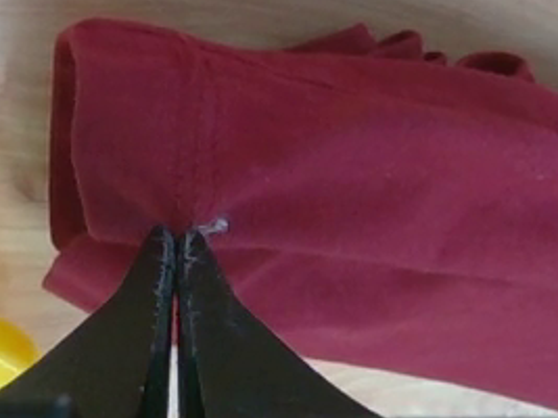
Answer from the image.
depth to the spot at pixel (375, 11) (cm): 22.0
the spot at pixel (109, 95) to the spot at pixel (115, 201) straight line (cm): 2.2
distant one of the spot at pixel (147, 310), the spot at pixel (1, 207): spot at pixel (1, 207)
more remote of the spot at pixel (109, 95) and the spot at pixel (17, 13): spot at pixel (17, 13)
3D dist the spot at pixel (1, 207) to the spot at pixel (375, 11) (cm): 11.7
